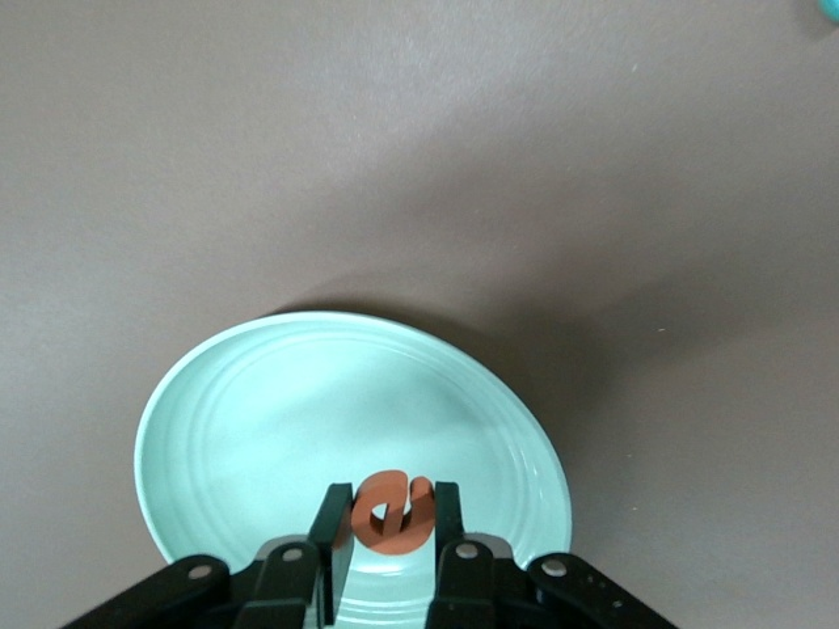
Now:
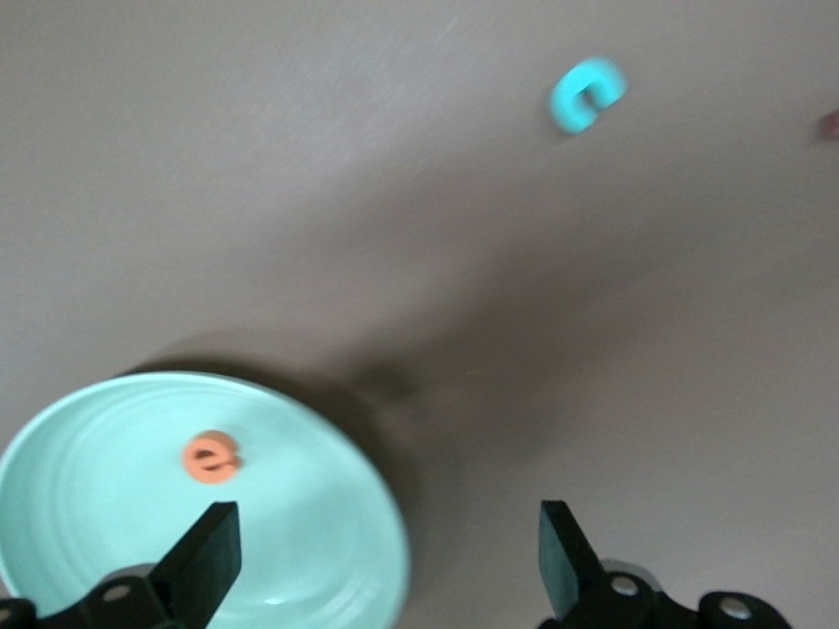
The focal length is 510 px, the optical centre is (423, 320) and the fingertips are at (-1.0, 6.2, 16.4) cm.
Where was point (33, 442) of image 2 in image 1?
[178, 384]
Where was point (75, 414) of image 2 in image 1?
[221, 355]
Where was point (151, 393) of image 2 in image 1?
[299, 336]
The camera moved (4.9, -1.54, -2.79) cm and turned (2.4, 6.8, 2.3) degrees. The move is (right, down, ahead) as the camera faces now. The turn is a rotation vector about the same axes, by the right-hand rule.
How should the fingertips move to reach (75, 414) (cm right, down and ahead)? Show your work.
Same point in image 1: (221, 355)
Lens distortion: small
With the camera's turn undone = (221, 355) rotated by (-2.4, -6.8, -2.3) degrees = (148, 389)
Disparity in x = 148 - 75 = 73 px
Pixels from centre = 148 - 423 = -275 px
Depth = (focal length · move right - pixels from centre · move ahead) / disparity = (510 · 4.9 - (-275) · (-2.79)) / 73 = (2499 - 767.25) / 73 = 1731.75 / 73 = 23.7 cm
Right of the camera ≈ -16.4 cm
Down from the camera ≈ 4.4 cm
From the fingertips = (right, down, depth) - fingertips = (-16.4, 4.4, 23.7) - (-1.0, 6.2, 16.4) = (-15.4, -1.8, 7.3) cm
Between the fingers? no
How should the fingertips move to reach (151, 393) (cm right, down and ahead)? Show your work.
Same point in image 1: (299, 336)
Lens distortion: small
With the camera's turn undone = (299, 336) rotated by (-2.4, -6.8, -2.3) degrees = (234, 365)
Disparity in x = 234 - 151 = 83 px
Pixels from centre = 234 - 423 = -189 px
Depth = (focal length · move right - pixels from centre · move ahead) / disparity = (510 · 4.9 - (-189) · (-2.79)) / 83 = (2499 - 527.31) / 83 = 1971.69 / 83 = 23.8 cm
Right of the camera ≈ -12.9 cm
Down from the camera ≈ 3.5 cm
From the fingertips = (right, down, depth) - fingertips = (-12.9, 3.5, 23.8) - (-1.0, 6.2, 16.4) = (-11.9, -2.7, 7.4) cm
Between the fingers? no
